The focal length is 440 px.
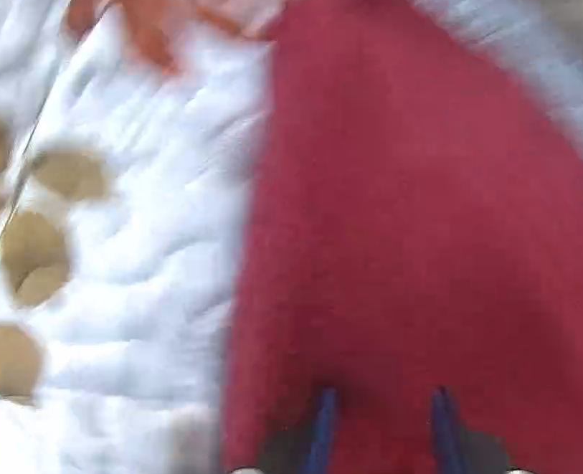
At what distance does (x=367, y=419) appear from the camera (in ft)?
0.423

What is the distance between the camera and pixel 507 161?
0.235 metres

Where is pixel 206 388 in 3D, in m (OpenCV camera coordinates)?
(-0.024, 0.039, 0.111)

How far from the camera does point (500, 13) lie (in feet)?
1.150

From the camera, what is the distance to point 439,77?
23.0cm

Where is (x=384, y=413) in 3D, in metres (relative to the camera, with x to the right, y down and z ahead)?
(0.029, 0.057, 0.133)

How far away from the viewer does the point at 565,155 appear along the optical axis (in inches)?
12.18

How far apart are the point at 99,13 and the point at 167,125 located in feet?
0.174

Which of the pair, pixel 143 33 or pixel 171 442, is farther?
pixel 143 33

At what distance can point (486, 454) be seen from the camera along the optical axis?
0.079m

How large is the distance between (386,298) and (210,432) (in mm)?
76

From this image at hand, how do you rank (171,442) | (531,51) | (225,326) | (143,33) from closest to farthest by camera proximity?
1. (171,442)
2. (225,326)
3. (143,33)
4. (531,51)

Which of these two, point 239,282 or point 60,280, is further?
point 239,282

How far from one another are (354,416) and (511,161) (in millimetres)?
188

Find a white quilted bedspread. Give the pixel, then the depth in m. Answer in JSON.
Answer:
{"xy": [108, 282], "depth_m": 0.110}

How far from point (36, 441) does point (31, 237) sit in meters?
0.050

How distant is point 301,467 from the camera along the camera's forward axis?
80 mm

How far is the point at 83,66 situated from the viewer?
0.127m

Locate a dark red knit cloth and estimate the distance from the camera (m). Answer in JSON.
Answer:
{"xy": [438, 254], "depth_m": 0.171}
